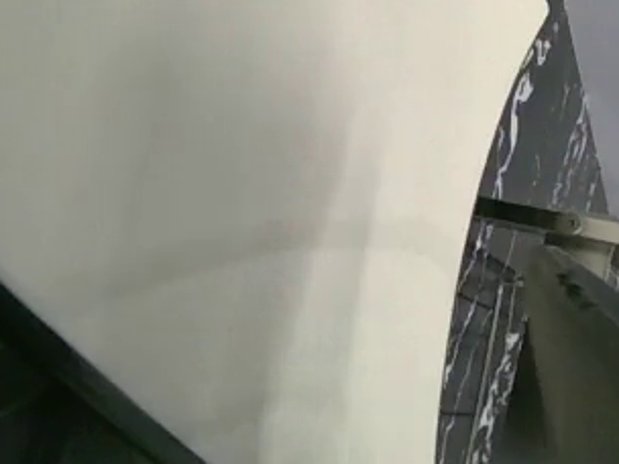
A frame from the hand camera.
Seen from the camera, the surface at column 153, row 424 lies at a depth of 4.6 in.
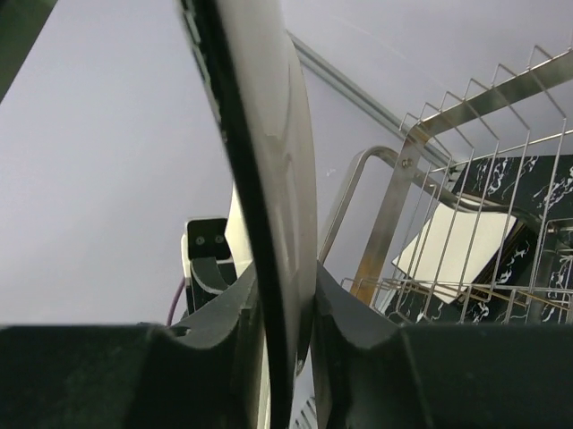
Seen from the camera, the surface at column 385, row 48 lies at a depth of 25.1 in.
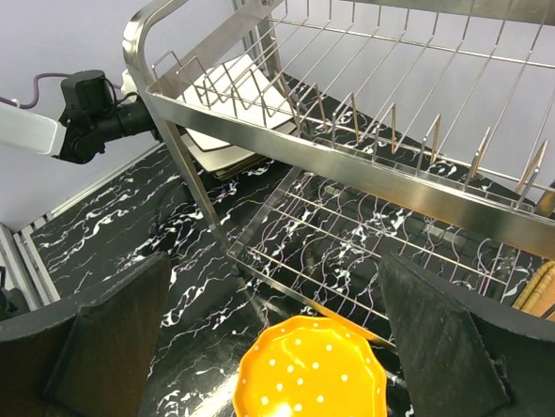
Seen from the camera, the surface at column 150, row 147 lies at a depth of 34.2 in.
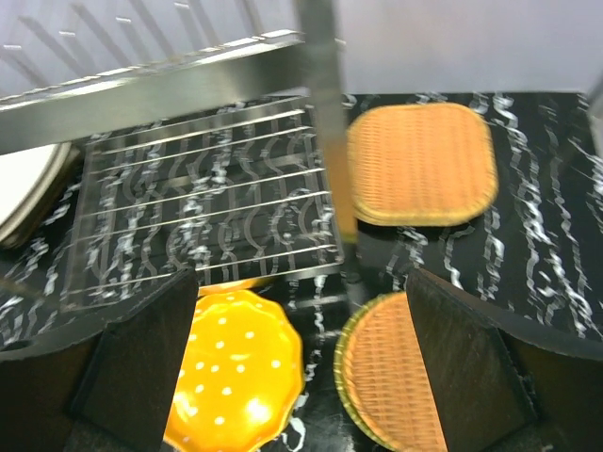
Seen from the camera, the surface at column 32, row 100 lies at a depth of 7.8 in.
